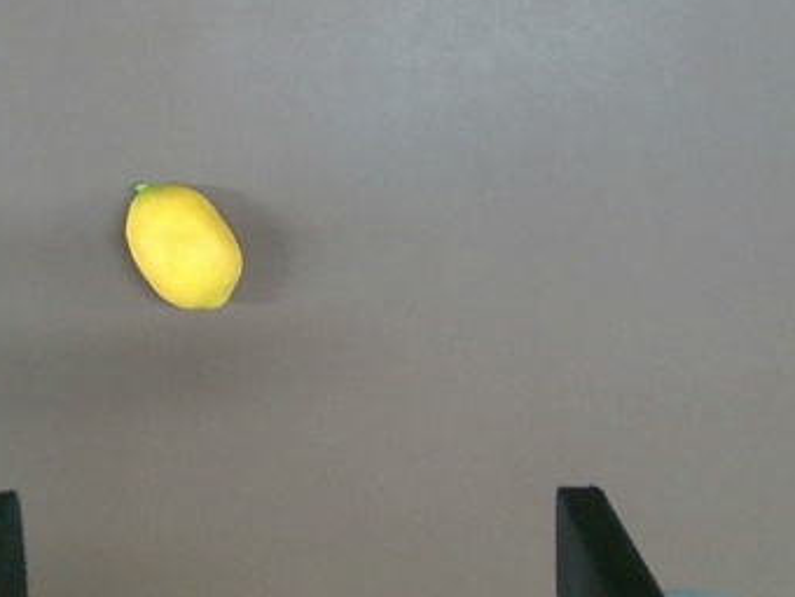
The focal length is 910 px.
Q: Does the ray from the fingers go within 4 centimeters of the lemon? Yes or no?
A: No
Q: Depth estimate for the lemon, please.
A: ~55.0 centimeters
